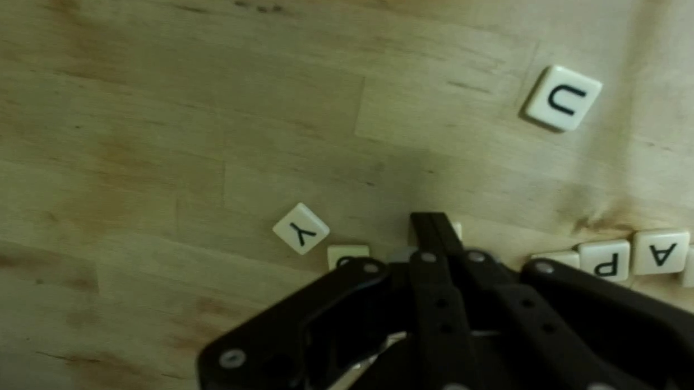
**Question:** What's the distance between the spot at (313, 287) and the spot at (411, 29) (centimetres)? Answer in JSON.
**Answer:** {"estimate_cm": 9.4}

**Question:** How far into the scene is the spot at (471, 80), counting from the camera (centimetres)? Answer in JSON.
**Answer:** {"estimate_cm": 14.8}

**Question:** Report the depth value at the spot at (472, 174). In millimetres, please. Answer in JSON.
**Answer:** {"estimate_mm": 163}

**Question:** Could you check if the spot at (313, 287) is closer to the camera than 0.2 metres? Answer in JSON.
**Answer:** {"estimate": true}

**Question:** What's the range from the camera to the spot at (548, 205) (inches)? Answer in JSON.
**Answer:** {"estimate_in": 6.5}

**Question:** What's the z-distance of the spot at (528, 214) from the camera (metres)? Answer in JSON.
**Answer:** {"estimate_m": 0.167}

